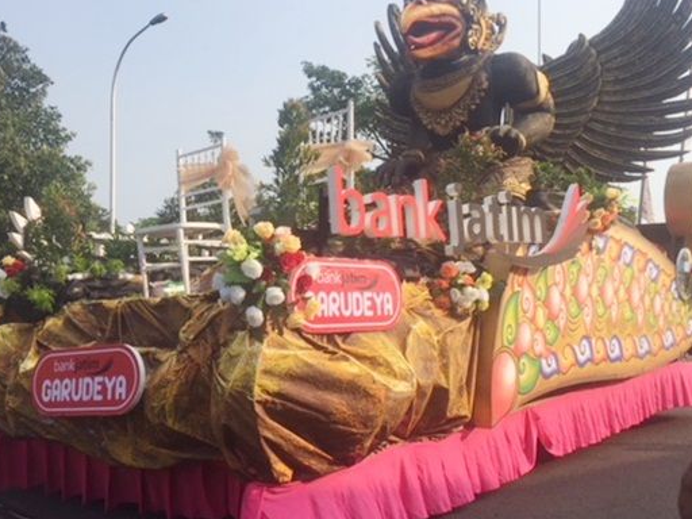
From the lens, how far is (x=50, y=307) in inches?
212

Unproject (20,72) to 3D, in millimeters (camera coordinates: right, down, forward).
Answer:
(-11607, -6689, 29808)

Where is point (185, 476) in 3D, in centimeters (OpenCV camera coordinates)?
(-92, 124, 478)

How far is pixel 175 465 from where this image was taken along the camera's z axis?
4.60 metres

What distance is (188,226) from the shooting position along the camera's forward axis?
20.4 ft

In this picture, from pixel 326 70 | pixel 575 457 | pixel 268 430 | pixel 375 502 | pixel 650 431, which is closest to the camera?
pixel 268 430

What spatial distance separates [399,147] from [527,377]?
3836 millimetres

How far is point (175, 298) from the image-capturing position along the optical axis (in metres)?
4.63

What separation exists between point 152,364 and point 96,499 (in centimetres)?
147

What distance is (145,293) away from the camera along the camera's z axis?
5.82 m

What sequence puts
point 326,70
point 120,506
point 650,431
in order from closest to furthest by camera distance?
1. point 120,506
2. point 650,431
3. point 326,70

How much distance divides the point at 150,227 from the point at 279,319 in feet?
9.45

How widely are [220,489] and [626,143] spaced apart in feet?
18.6

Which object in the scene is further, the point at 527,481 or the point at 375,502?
the point at 527,481

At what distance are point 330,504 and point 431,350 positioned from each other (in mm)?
1082

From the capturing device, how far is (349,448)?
4056mm

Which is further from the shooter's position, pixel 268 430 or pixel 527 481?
pixel 527 481

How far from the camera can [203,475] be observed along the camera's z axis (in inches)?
187

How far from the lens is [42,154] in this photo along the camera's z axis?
20.4 m

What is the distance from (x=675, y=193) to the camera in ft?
26.6

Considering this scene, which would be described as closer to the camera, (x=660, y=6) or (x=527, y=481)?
(x=527, y=481)

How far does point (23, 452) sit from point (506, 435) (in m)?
3.31

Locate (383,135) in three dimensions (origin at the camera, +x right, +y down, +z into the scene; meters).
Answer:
(0.40, -1.34, 9.24)
